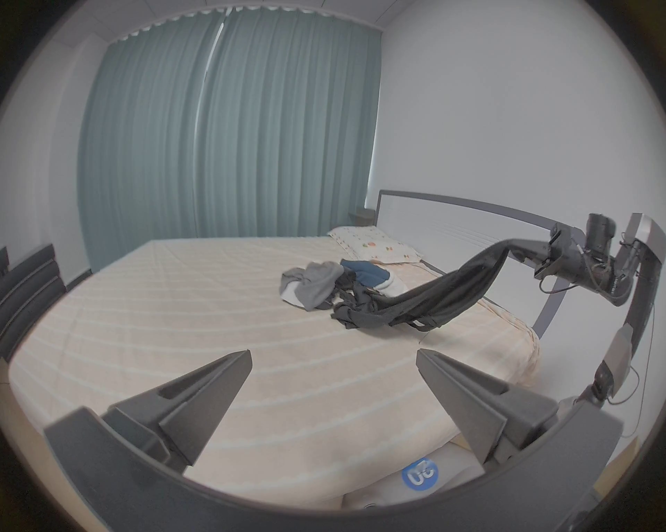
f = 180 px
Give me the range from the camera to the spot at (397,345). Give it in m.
About 0.46 m.
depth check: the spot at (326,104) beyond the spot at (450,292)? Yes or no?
Yes.
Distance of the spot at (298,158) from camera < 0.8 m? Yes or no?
No.
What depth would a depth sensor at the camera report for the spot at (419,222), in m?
About 1.11 m.
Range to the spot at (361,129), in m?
About 1.53 m.
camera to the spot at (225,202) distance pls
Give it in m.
About 1.43 m.
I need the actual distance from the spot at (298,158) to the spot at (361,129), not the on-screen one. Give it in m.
About 0.72 m.
